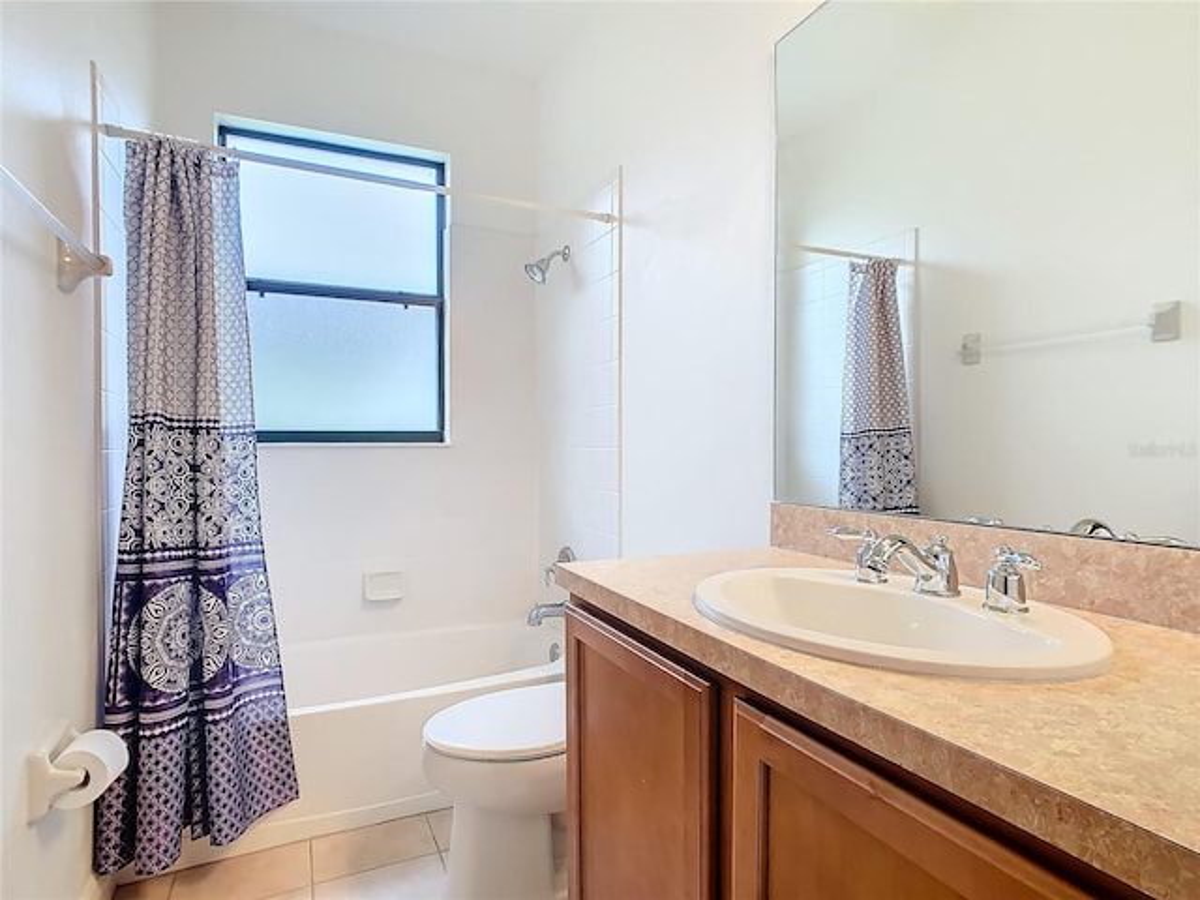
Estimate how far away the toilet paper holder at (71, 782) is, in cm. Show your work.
Edge pixels: (26, 766), (127, 766)
Physical span: about 18.7 cm
Span in the image = 127 - 26 = 101 px
Focal length: about 660 px
Depth = focal length * physical span / span in the image = 660 * 18.7 / 101 = 122.2 cm
